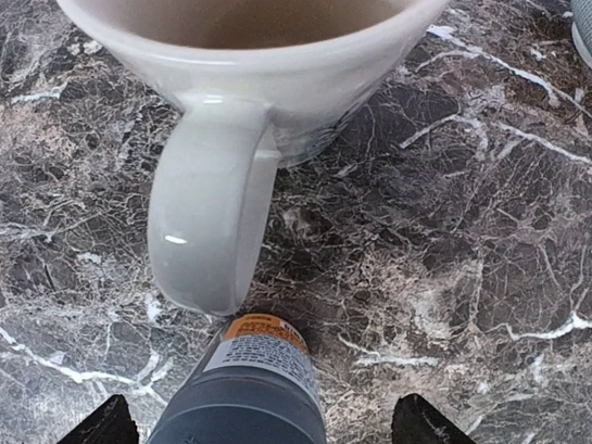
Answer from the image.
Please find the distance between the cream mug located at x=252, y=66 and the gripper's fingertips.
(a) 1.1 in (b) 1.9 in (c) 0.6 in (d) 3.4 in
(d)
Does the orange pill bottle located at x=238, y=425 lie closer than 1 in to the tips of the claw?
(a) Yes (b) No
(a)
